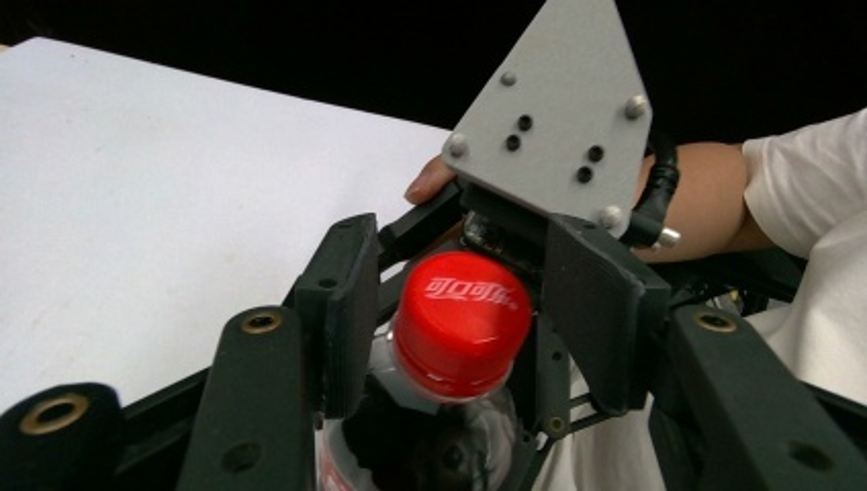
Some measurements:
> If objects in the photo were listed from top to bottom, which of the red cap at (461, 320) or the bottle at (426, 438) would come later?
The bottle.
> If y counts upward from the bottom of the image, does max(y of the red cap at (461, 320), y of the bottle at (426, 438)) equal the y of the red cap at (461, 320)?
Yes.
